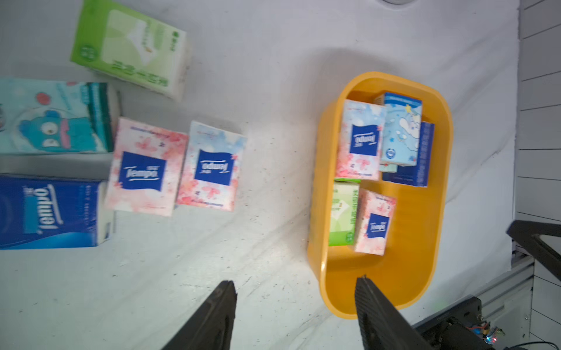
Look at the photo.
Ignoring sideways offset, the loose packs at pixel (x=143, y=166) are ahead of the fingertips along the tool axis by 8.7 cm.
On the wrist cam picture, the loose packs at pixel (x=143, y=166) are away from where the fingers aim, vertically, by 2.0 cm up.
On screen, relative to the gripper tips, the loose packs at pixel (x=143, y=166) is higher.
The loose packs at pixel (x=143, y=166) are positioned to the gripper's left.
